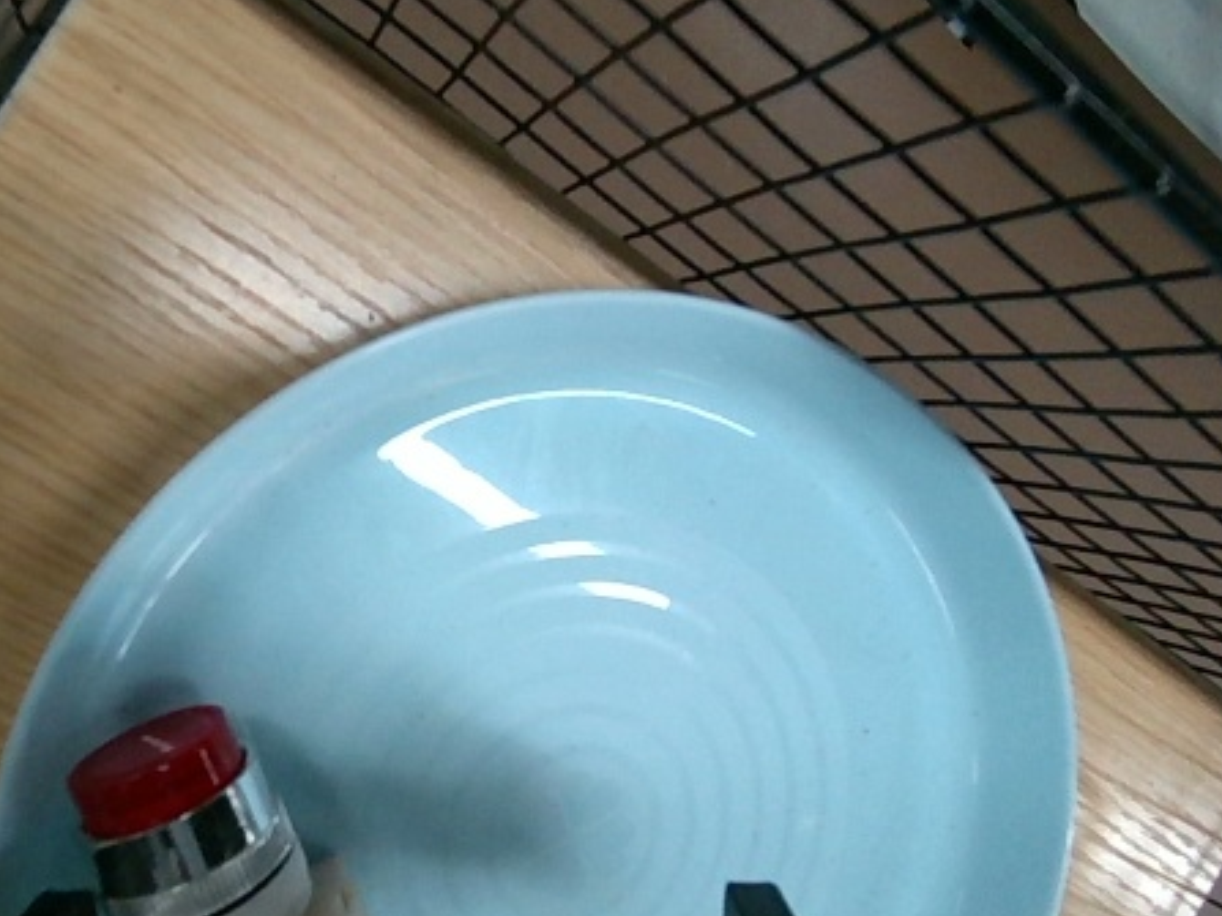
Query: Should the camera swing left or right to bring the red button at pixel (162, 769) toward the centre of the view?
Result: Left
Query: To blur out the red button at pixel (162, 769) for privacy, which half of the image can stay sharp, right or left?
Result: Right
